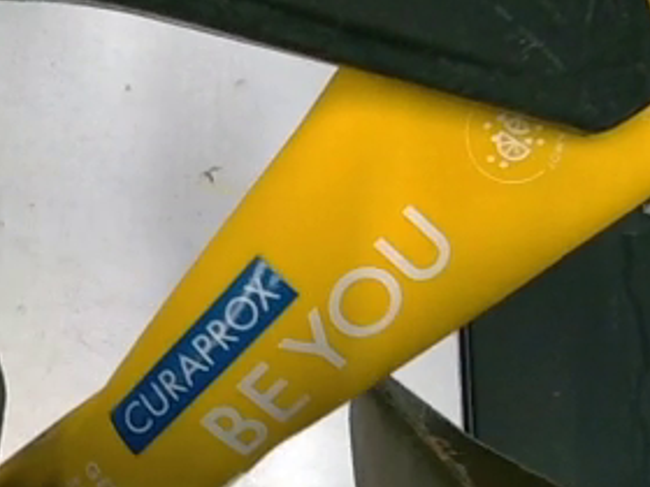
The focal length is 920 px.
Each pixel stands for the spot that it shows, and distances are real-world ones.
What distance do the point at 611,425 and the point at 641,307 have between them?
50 millimetres

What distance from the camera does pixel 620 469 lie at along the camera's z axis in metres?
0.373

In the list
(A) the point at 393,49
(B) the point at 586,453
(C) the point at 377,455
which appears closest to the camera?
(A) the point at 393,49

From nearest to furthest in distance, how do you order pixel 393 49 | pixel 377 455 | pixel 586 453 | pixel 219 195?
pixel 393 49, pixel 377 455, pixel 586 453, pixel 219 195

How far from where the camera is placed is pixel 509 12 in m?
0.107

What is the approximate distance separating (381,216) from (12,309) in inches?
12.75

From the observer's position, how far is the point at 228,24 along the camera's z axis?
0.318 feet

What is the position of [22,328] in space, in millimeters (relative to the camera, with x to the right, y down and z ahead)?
(-137, 38, 399)

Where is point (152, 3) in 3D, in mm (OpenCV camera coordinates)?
(-18, -24, 92)

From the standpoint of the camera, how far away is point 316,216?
0.116m

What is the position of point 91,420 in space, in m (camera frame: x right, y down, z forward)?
(-0.032, 0.025, 0.123)

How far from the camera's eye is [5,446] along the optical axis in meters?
0.386

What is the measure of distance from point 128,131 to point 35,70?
59 mm

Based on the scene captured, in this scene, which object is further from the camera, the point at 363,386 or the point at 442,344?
the point at 442,344

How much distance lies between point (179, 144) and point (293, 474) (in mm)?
157

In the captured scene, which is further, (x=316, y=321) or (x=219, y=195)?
(x=219, y=195)

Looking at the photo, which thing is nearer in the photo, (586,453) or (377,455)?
(377,455)

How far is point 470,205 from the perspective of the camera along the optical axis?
0.117 metres

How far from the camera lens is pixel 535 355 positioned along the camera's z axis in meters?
0.387

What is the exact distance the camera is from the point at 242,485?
1.239 ft

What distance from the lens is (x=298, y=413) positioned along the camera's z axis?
12.1 centimetres

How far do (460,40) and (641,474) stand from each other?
0.309m

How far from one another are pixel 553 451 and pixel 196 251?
171 mm
